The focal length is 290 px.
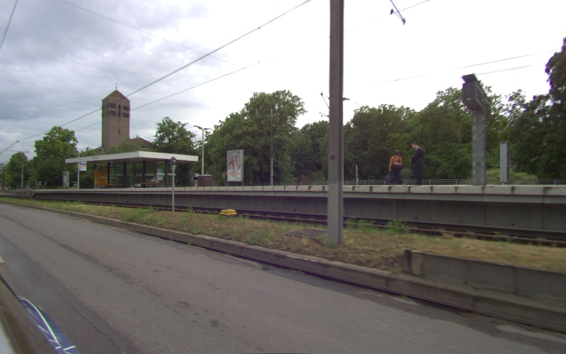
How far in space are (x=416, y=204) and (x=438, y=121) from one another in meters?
44.5

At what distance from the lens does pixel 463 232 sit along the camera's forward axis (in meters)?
5.84

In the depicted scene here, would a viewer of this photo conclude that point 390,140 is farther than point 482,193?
Yes

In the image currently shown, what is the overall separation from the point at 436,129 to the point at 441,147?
345 centimetres

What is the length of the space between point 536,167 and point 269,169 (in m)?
29.6

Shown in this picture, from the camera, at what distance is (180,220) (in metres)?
8.43

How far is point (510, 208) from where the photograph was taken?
7.72 metres

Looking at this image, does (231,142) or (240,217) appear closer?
(240,217)

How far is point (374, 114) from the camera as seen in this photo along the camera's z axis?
53.4 metres

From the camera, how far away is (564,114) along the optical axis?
24.2 m

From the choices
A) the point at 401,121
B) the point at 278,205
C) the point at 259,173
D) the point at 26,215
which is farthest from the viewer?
the point at 401,121

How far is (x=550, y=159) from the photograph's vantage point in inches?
958

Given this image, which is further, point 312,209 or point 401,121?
point 401,121

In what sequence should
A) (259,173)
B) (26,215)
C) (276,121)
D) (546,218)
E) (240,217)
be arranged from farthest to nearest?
(259,173) → (276,121) → (26,215) → (240,217) → (546,218)

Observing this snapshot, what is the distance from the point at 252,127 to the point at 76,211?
26484mm

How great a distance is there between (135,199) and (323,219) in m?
17.0

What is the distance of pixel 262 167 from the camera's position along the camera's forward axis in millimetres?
42430

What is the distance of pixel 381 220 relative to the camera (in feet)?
28.0

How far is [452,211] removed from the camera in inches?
337

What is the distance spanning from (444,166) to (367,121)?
16.2 m

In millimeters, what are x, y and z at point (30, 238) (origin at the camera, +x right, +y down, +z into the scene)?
(-6895, 1681, 8175)

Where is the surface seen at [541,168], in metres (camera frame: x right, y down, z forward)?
(23.32, -0.61, 26.10)

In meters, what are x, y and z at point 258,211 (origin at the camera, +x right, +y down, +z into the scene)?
(-0.92, 1.57, 13.61)
